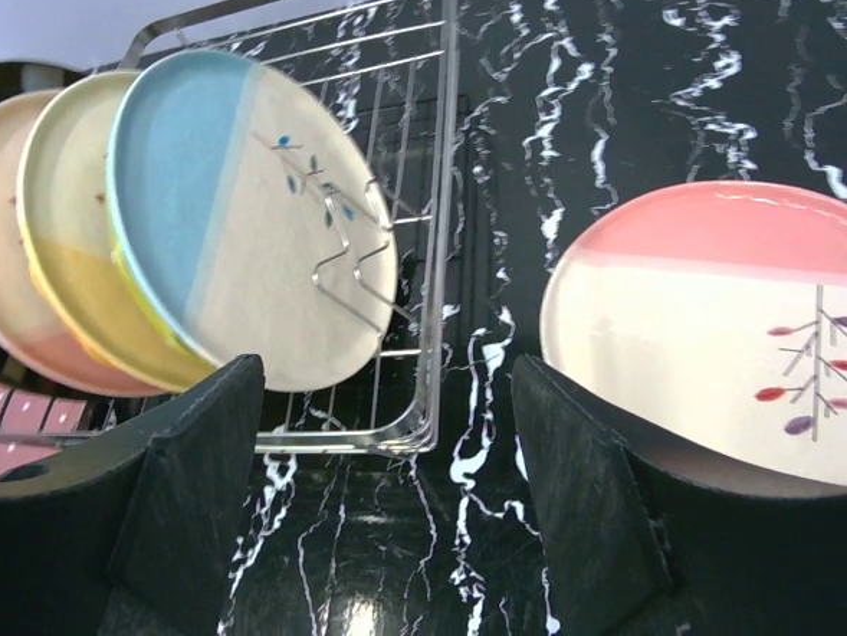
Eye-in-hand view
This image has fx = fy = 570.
Prompt: With pixel x increasing to the right, is the cream-backed plate @ 225,229's x-coordinate minus the image centre's x positive or negative?
Response: Negative.

Prompt: If a curtain were drawn across the photo starting from the right edge, would the cream-backed plate @ 225,229 be hidden before the centre is?
Response: No.

